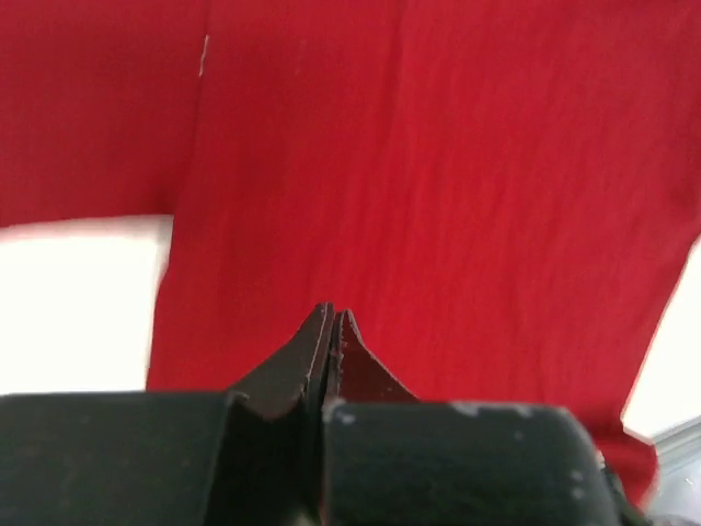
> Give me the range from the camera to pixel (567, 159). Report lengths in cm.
About 30.4cm.
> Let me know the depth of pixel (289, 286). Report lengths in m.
About 0.247m.
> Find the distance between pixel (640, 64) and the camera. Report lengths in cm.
About 30.1cm.
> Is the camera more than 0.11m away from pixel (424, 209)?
Yes.
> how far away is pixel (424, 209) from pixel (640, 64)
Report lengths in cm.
About 19.5cm.
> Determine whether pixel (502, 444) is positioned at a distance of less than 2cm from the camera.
No.
